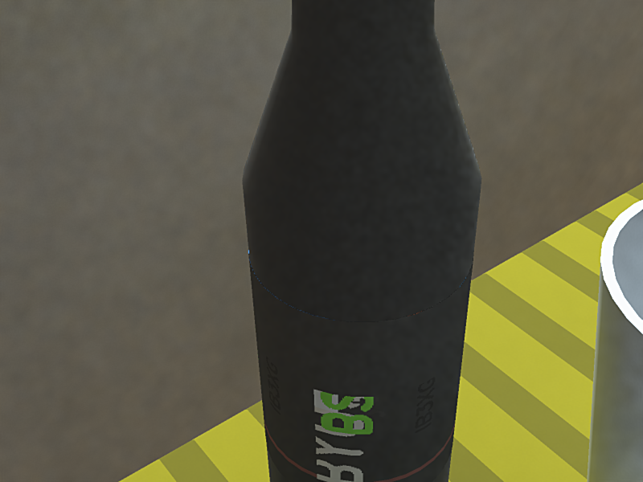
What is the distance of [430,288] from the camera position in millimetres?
213

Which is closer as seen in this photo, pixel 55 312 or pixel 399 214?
pixel 399 214

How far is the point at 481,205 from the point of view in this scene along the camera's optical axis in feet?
2.781

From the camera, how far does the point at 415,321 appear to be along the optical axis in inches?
8.55

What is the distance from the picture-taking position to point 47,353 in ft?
1.990

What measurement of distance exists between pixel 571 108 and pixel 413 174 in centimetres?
71.0

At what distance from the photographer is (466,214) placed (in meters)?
0.209

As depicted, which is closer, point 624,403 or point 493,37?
point 624,403

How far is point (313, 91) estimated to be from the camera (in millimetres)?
192

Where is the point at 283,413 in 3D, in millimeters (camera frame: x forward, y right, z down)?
(249, -11, 48)

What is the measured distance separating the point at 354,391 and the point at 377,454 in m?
0.027

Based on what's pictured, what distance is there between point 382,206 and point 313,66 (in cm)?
3.4

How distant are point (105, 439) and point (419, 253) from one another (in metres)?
0.539

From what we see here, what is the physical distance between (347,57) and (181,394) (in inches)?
22.25

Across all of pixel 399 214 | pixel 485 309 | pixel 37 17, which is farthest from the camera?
pixel 37 17

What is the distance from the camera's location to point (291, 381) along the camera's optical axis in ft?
0.777

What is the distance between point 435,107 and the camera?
0.644 ft

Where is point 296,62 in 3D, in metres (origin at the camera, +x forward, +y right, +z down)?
(0.194, -0.006, -0.039)

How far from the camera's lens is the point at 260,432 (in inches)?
13.14

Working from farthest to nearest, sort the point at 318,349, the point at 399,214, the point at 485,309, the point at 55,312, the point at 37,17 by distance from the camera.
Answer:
the point at 55,312 > the point at 37,17 > the point at 485,309 > the point at 318,349 > the point at 399,214

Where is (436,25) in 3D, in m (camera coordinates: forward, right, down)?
(0.685, 0.089, -0.167)

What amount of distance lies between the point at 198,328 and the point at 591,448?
44.9 cm
